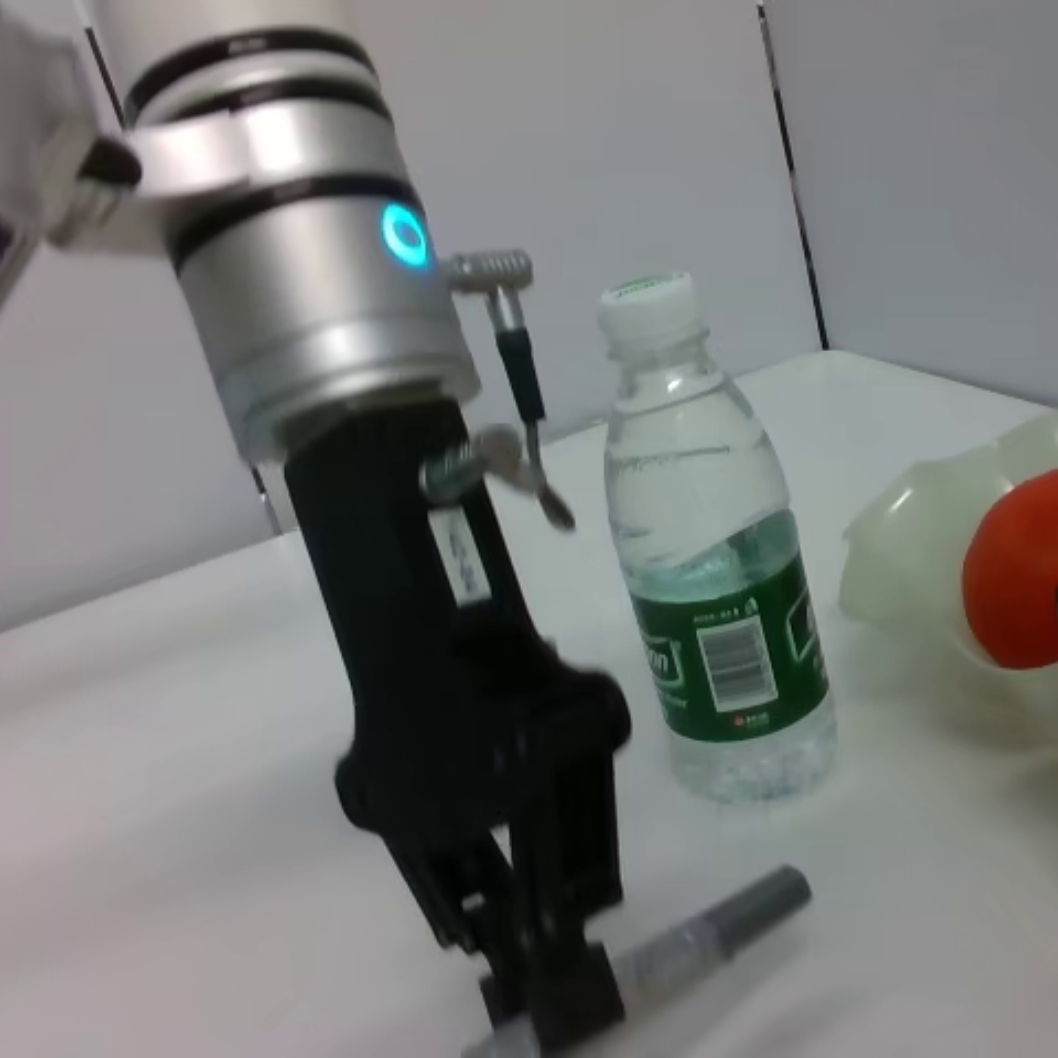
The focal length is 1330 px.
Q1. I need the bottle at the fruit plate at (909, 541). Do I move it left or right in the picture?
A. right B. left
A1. A. right

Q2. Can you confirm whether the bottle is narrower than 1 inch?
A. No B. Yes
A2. A. No

